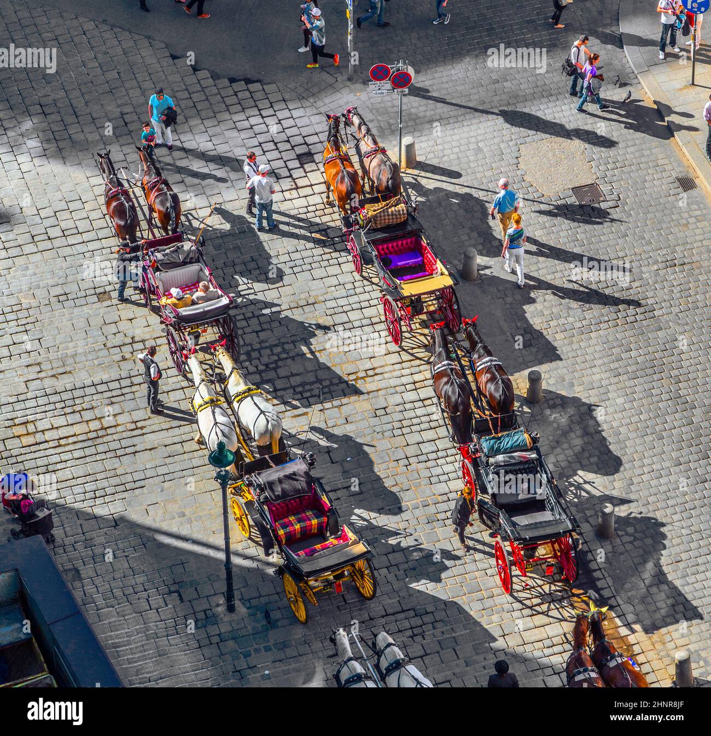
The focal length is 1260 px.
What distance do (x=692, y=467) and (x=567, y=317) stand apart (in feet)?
15.3

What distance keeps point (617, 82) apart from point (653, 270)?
6.65 meters

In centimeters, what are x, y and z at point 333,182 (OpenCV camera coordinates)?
(-51, -432, 2920)

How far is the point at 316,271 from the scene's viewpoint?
2891 cm

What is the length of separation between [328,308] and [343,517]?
5.63 meters

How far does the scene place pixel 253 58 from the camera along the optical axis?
33469 millimetres

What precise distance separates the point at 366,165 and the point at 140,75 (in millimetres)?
7366

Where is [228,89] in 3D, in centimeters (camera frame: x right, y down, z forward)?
(-331, -726, 3269)

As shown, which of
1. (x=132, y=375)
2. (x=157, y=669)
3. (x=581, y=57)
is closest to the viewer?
(x=157, y=669)

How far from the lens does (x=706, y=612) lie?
2316cm

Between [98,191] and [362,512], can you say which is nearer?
[362,512]

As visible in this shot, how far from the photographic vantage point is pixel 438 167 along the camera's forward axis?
1233 inches

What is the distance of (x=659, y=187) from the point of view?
30891 millimetres

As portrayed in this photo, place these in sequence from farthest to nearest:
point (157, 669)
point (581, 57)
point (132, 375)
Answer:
point (581, 57) > point (132, 375) > point (157, 669)

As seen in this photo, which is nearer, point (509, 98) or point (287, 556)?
point (287, 556)

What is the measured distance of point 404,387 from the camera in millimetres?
26672

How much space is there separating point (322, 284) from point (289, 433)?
14.3 feet

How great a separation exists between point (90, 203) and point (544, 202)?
10966mm

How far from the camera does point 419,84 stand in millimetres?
33188

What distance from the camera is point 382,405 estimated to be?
86.4 feet

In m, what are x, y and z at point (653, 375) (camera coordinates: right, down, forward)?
(6.41, 0.15, 26.98)

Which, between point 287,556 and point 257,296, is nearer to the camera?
point 287,556
